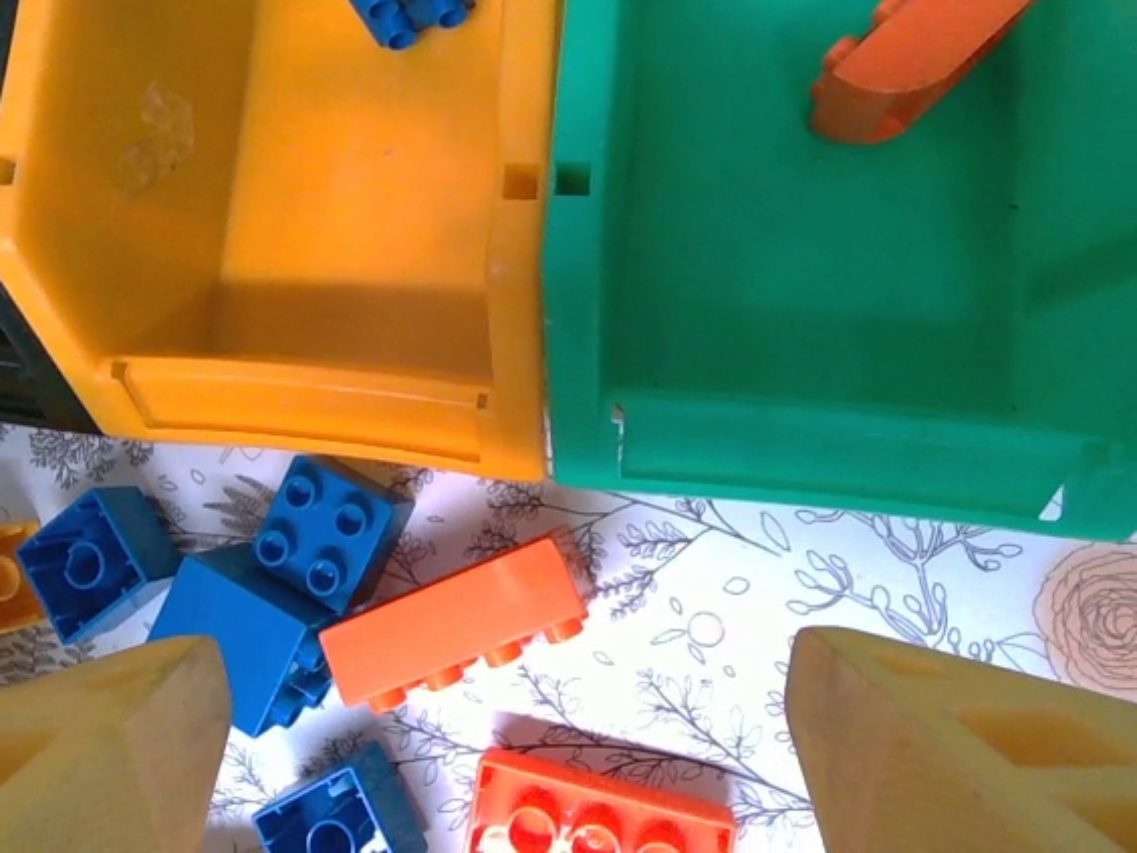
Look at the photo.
1. If I add a logo on one half, which half makes it overlap the yellow-orange bin at 261,222, left or right?
left
2. Would panning the wrist camera slightly right bring the yellow-orange bin at 261,222 nearer the image centre?
no
